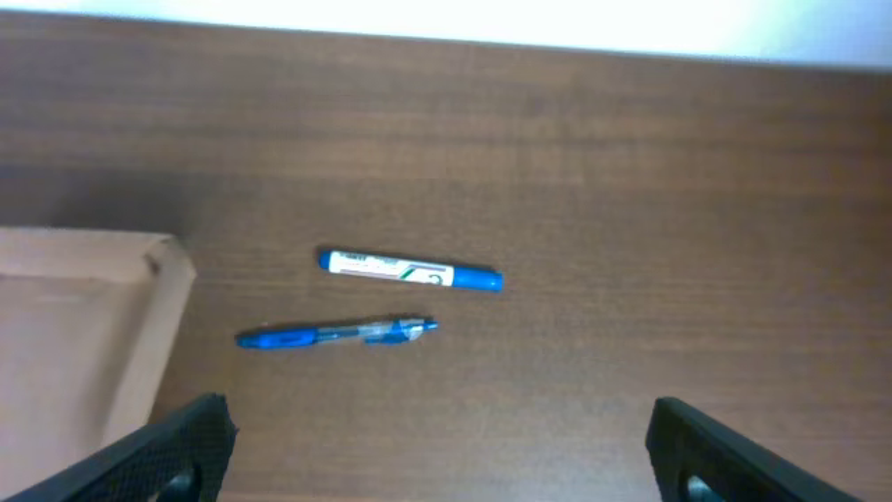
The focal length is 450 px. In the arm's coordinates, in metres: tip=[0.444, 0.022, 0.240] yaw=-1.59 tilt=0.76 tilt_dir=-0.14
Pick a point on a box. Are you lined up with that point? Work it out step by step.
Box: at (94, 285)
Where the gripper would land if it went straight down: (406, 405)
Offset right in the picture ~ -0.192 m
Offset up in the picture ~ 0.067 m
Picture right, in the arm's axes = (cos(yaw), sin(yaw)) = (cos(-1.59), sin(-1.59)) = (-0.019, -1.000)
Picture up, in the arm's axes = (-sin(yaw), cos(yaw)) = (1.000, -0.019)
Move = offset right * picture right + offset up * picture up = -0.192 * (-0.019, -1.000) + 0.067 * (1.000, -0.019) = (0.071, 0.191) m
Target = tip + move = (0.444, 0.022) + (0.071, 0.191) = (0.515, 0.213) m
Length of the move = sqrt(0.071**2 + 0.191**2) = 0.204 m
Lined up (within 0.02 m)? 0.204 >= 0.02, so no
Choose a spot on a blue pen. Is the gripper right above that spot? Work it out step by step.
Blue pen: at (392, 332)
Where the gripper would land if it went straight down: (406, 405)
Offset right in the picture ~ -0.012 m
Offset up in the picture ~ 0.051 m
Picture right, in the arm's axes = (cos(yaw), sin(yaw)) = (cos(-1.59), sin(-1.59)) = (-0.019, -1.000)
Picture up, in the arm's axes = (-sin(yaw), cos(yaw)) = (1.000, -0.019)
Move = offset right * picture right + offset up * picture up = -0.012 * (-0.019, -1.000) + 0.051 * (1.000, -0.019) = (0.051, 0.011) m
Target = tip + move = (0.444, 0.022) + (0.051, 0.011) = (0.495, 0.033) m
Length of the move = sqrt(0.051**2 + 0.011**2) = 0.052 m
Lined up (within 0.02 m)? 0.052 >= 0.02, so no
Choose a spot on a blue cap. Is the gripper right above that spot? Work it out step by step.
Blue cap: at (471, 278)
Where the gripper would land if it went straight down: (406, 405)
Offset right in the picture ~ 0.046 m
Offset up in the picture ~ 0.092 m
Picture right, in the arm's axes = (cos(yaw), sin(yaw)) = (cos(-1.59), sin(-1.59)) = (-0.019, -1.000)
Picture up, in the arm's axes = (-sin(yaw), cos(yaw)) = (1.000, -0.019)
Move = offset right * picture right + offset up * picture up = 0.046 * (-0.019, -1.000) + 0.092 * (1.000, -0.019) = (0.091, -0.048) m
Target = tip + move = (0.444, 0.022) + (0.091, -0.048) = (0.535, -0.026) m
Length of the move = sqrt(0.091**2 + (-0.048)**2) = 0.103 m
Lined up (within 0.02 m)? 0.103 >= 0.02, so no
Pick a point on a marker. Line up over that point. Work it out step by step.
Marker: at (354, 264)
Where the gripper would land if it went straight down: (406, 405)
Offset right in the picture ~ -0.042 m
Offset up in the picture ~ 0.100 m
Picture right, in the arm's axes = (cos(yaw), sin(yaw)) = (cos(-1.59), sin(-1.59)) = (-0.019, -1.000)
Picture up, in the arm's axes = (-sin(yaw), cos(yaw)) = (1.000, -0.019)
Move = offset right * picture right + offset up * picture up = -0.042 * (-0.019, -1.000) + 0.100 * (1.000, -0.019) = (0.101, 0.040) m
Target = tip + move = (0.444, 0.022) + (0.101, 0.040) = (0.545, 0.062) m
Length of the move = sqrt(0.101**2 + 0.040**2) = 0.109 m
Lined up before the move (within 0.02 m)? 0.109 >= 0.02, so no
